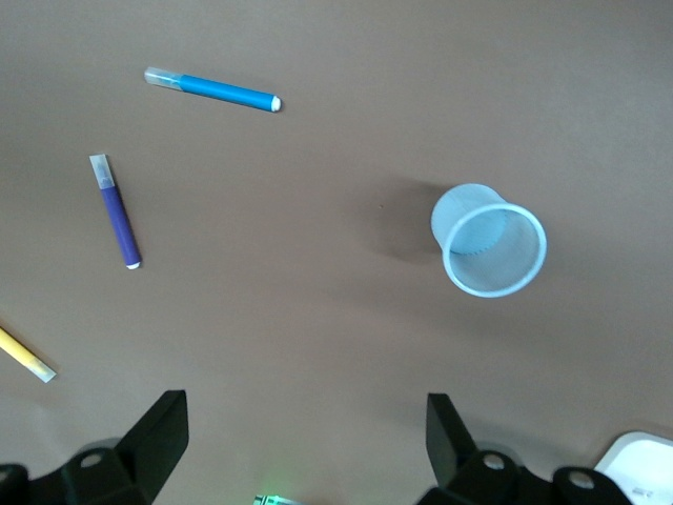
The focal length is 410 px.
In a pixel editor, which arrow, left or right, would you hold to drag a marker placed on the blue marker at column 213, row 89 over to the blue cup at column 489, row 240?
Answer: right
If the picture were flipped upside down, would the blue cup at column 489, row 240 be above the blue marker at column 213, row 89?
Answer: yes
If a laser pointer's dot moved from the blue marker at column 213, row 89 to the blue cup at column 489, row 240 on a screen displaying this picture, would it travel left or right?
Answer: right
